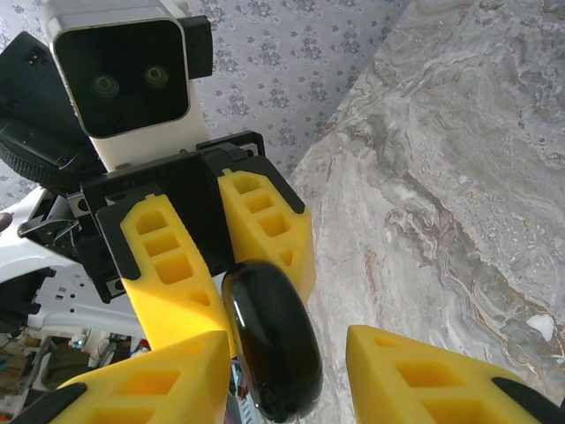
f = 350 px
1. How far is the point at (293, 99) located from the point at (48, 136) in cm?
58.4
2. The point at (24, 18) is how far from the camera in cm?
53.0
3. What's the z-distance of the point at (373, 94) from the camera in cm?
62.3
4. What's the camera's distance to the point at (405, 361) in cm?
7.0
5. Depth estimate for the point at (293, 99), please. [cm]
73.1
6. how far apart the point at (391, 131) and the point at (405, 361)
[cm]
52.3
